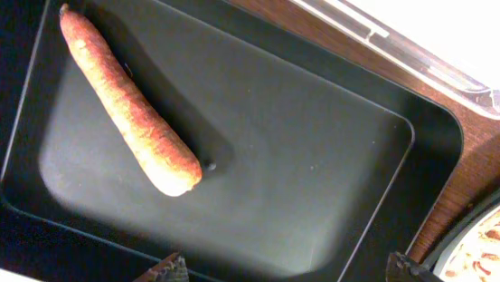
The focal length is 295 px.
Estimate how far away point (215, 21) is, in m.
0.183
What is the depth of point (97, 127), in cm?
19.4
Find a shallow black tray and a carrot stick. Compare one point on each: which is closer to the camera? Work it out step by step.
Shallow black tray: at (269, 181), depth ≈ 21.0 cm
Carrot stick: at (130, 114), depth ≈ 17.9 cm
Comparison: 17.9 < 21.0
Answer: carrot stick
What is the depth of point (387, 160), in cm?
21.3
